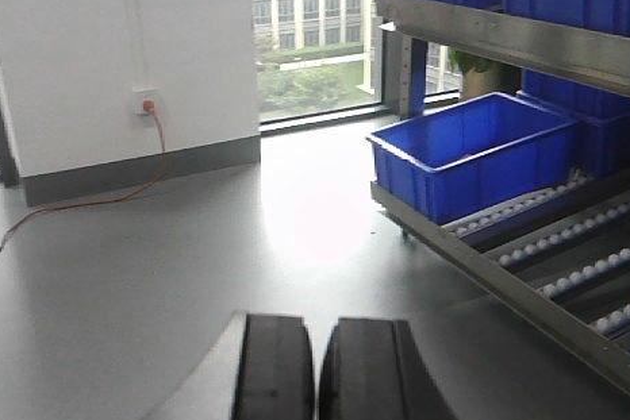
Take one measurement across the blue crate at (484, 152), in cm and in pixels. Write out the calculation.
Actual span ≈ 57.8 cm
Edge pixels: (380, 186), (574, 124)
Apparent span = √((574 - 380)² + (186 - 124)²) = 204 px
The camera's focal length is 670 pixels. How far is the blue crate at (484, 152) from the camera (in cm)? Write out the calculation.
Depth = focal length × actual span / apparent span = 670 × 57.8 / 204 = 189.8 cm
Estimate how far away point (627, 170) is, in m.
1.90
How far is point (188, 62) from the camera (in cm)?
258.1
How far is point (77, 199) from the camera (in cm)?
249.4
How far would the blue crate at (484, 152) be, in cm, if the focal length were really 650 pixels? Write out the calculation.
Depth = focal length × actual span / apparent span = 650 × 57.8 / 204 = 184.2 cm
